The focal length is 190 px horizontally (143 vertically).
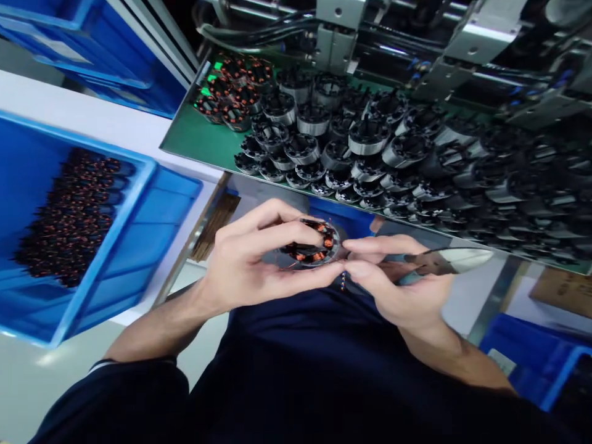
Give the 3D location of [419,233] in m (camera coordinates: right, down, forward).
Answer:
(0.295, 0.037, 0.450)

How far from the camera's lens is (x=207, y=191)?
1.651 ft

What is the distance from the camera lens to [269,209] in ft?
0.530

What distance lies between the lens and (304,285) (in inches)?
6.11

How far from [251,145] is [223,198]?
0.512 metres

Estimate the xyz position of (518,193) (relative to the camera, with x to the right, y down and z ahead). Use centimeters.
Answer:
(27.3, -4.6, 23.0)

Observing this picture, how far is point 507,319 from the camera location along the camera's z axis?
0.455 meters

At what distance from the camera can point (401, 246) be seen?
14.2cm

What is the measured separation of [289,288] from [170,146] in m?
0.442

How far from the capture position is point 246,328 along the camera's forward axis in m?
0.363

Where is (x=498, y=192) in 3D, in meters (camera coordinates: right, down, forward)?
(0.264, -0.051, 0.245)

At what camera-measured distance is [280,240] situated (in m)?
0.143

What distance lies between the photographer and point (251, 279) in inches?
6.02

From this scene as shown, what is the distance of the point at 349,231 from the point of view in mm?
1192
